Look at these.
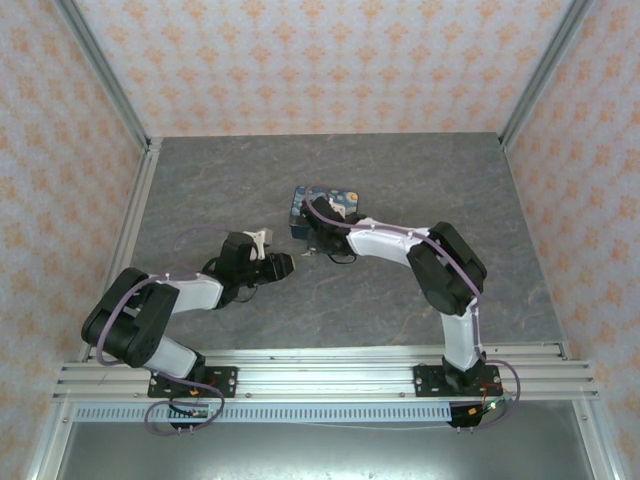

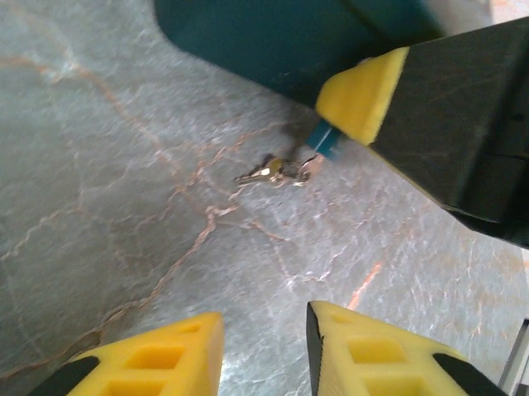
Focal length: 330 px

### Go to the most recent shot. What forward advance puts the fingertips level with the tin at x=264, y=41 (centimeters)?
6.6 cm

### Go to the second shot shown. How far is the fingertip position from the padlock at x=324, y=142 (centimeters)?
8.3 cm

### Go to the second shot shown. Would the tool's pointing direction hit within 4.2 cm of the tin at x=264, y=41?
No

